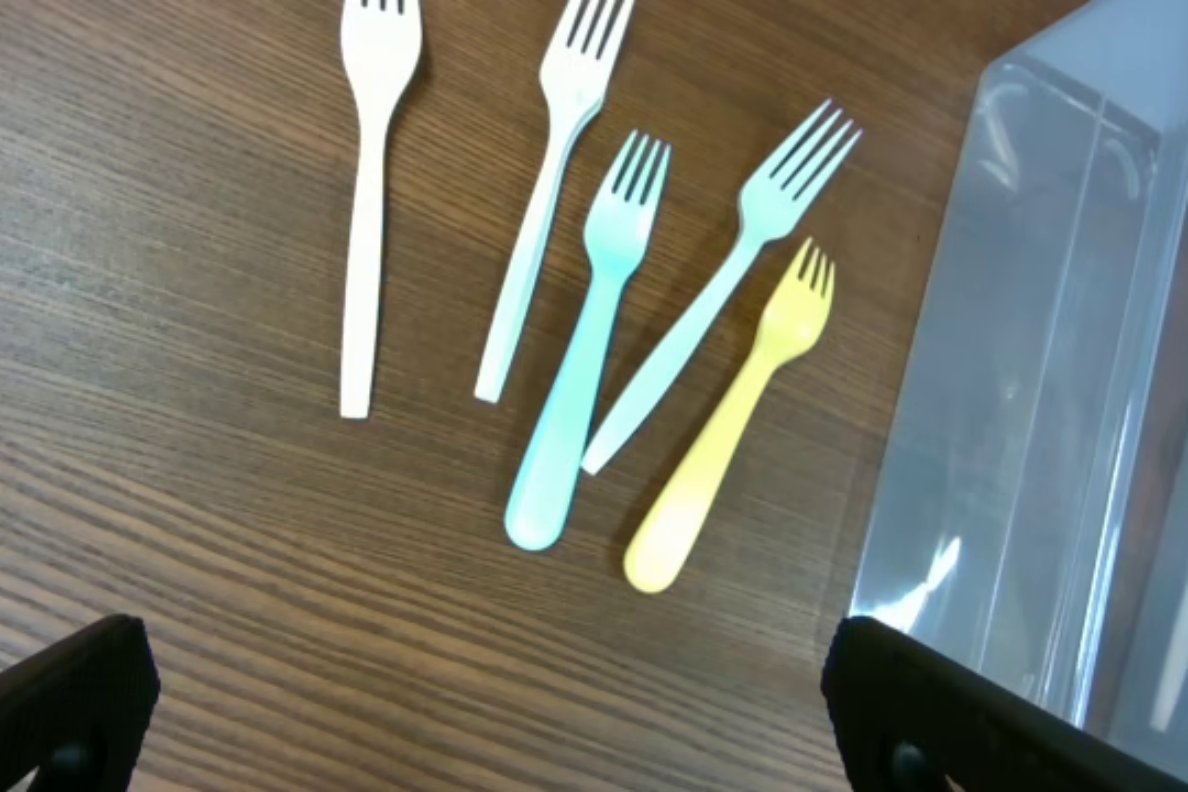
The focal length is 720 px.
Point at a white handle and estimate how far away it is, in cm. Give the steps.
Pixel: (522, 276)
Opposite edges: (487, 401), (567, 120)
Size in pixels = √((567 − 487)² + (401 − 120)²) = 292 px
Physical size ≈ 11.1 cm
Depth = focal length × physical size / size in pixels = 720 × 11.1 / 292 = 27.4 cm
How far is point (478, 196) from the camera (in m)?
0.27
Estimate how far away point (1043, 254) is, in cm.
33.3
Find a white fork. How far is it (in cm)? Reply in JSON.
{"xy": [379, 36], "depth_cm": 24.6}
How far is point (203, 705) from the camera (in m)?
0.23
